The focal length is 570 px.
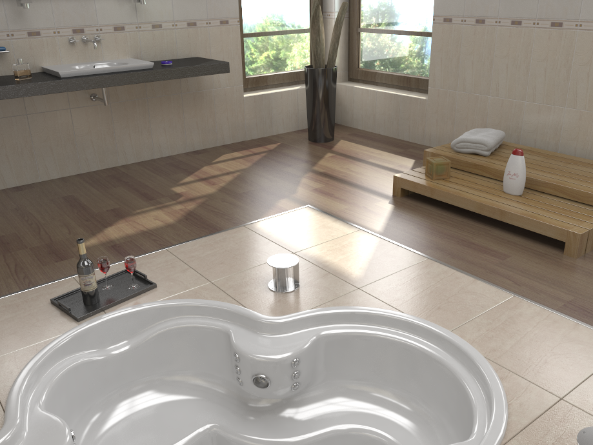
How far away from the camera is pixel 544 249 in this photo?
119 inches

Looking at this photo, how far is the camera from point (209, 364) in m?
2.58

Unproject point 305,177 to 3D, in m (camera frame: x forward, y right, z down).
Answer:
(4.22, 0.07, -0.33)

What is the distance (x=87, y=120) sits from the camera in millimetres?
4352

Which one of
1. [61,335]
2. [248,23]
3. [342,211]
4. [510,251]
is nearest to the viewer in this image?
[61,335]

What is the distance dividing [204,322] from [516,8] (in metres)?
3.13

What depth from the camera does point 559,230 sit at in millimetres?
2931

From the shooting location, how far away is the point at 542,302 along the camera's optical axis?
8.23 ft

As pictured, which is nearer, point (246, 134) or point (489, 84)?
point (489, 84)

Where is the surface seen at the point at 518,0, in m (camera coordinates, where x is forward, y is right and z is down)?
(3.99, 1.55, -1.55)

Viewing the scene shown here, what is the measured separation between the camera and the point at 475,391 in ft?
6.71

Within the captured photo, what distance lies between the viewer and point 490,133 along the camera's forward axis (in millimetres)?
3996

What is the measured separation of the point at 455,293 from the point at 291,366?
2.77ft

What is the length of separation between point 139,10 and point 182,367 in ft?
9.65

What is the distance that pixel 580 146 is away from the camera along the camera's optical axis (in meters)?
3.89

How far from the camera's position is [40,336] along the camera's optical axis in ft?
7.73

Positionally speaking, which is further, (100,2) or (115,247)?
(100,2)

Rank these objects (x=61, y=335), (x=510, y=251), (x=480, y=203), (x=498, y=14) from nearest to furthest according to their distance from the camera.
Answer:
(x=61, y=335) < (x=510, y=251) < (x=480, y=203) < (x=498, y=14)

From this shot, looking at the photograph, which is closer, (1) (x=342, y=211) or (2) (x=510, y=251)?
(2) (x=510, y=251)

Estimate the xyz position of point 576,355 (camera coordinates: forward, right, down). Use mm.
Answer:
(2152, 1060, 502)

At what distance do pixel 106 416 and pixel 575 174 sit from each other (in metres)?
2.93

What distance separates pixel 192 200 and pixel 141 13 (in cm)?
161

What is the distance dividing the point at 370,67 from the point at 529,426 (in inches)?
170
